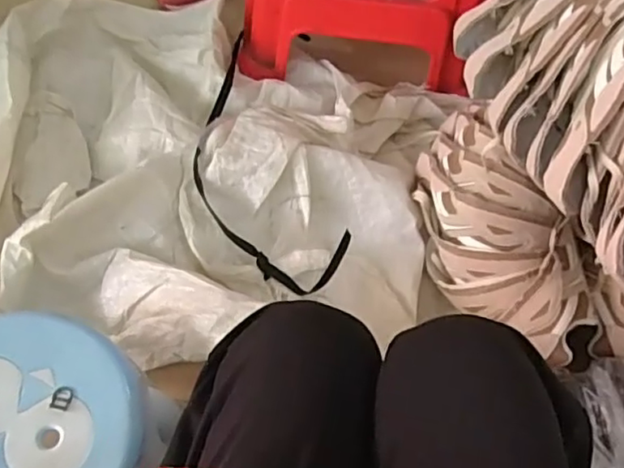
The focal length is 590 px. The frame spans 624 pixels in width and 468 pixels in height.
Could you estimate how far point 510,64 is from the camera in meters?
0.734

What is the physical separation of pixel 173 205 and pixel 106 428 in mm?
343

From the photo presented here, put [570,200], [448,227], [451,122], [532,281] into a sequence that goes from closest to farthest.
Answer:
[570,200] → [532,281] → [448,227] → [451,122]

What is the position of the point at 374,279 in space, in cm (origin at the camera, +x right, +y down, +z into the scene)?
(8.1, 5.9, 77.3)

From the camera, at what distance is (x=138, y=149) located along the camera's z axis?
826 millimetres

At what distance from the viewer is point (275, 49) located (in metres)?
0.936

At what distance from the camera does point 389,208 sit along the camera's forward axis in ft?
2.686

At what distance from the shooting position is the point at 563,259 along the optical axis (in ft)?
2.342

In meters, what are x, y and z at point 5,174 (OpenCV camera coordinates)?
(-0.410, -0.079, 0.772)

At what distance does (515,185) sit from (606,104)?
15.5 cm

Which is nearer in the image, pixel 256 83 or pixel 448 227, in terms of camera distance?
pixel 448 227

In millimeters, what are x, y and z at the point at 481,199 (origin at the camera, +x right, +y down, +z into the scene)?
(203, -41, 719)

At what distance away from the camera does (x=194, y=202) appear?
78.1cm

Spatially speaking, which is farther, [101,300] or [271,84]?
[271,84]

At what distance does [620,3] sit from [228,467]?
1.915 ft

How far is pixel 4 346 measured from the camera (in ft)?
1.768

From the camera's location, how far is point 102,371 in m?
0.528

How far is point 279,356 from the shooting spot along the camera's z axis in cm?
35.3

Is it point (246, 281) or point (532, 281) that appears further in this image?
point (246, 281)

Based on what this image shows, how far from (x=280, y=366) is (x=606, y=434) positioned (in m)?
0.447

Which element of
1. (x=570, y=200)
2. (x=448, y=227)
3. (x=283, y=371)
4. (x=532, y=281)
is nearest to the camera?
(x=283, y=371)

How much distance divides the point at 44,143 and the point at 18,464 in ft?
1.592

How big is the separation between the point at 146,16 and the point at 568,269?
803 mm
